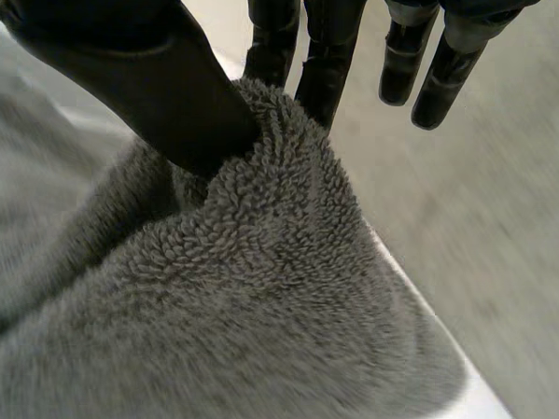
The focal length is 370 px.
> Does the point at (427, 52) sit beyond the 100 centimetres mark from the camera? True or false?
False.
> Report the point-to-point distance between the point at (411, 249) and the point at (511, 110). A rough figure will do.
About 28 centimetres.
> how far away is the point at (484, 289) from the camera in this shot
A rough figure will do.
About 57 centimetres.
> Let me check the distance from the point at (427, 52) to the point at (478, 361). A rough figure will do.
About 55 centimetres.
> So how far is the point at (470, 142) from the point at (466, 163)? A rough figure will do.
About 4 centimetres.
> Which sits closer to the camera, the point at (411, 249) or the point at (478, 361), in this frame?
The point at (478, 361).
